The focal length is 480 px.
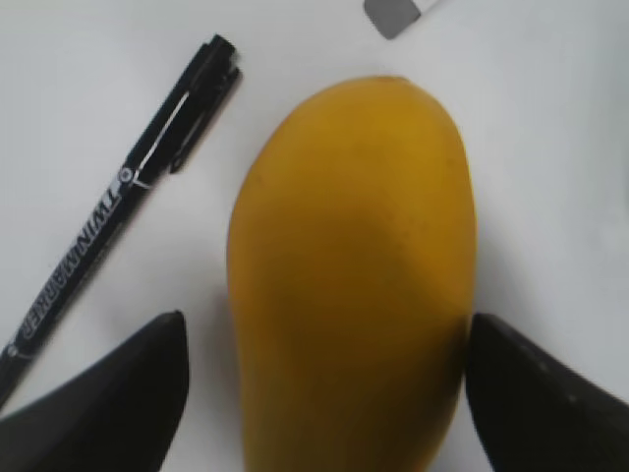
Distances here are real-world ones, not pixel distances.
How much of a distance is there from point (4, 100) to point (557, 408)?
173mm

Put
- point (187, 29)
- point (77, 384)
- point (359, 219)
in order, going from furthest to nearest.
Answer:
point (187, 29) → point (359, 219) → point (77, 384)

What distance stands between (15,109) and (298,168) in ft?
0.344

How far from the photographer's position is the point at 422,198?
0.110 meters

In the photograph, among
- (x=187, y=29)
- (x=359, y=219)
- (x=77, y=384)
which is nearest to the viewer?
(x=77, y=384)

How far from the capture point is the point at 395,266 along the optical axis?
105mm

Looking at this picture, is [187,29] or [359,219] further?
[187,29]

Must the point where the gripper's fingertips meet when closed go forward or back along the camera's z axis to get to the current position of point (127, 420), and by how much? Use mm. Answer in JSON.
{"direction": "back", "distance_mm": 32}

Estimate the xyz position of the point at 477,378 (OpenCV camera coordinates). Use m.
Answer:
(0.037, 0.037, 0.112)

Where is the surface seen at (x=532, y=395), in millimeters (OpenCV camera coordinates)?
(39, 32, 87)

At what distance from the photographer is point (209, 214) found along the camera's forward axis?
0.537 feet

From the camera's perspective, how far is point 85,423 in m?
0.073

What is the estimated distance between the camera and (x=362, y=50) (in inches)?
6.41

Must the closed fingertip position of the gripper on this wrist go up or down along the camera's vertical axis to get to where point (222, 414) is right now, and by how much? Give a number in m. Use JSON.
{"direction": "down", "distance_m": 0.037}

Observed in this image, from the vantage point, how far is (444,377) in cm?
11.0

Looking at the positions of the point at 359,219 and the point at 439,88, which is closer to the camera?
the point at 359,219

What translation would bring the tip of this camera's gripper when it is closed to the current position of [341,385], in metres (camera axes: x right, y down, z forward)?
(0.003, 0.004, -0.016)

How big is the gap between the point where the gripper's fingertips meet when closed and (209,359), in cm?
6.3

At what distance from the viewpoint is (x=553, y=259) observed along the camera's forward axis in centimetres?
17.3

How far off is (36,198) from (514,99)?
0.536 ft

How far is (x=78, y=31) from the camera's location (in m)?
0.156

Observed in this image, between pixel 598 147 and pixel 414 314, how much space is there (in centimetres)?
11.1

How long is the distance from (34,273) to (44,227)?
1.6 centimetres

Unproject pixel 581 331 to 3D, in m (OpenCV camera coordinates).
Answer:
(0.096, 0.041, 0.175)

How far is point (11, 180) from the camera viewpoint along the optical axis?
15.8cm

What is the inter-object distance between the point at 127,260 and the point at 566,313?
15.5 centimetres

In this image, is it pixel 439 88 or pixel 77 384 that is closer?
pixel 77 384
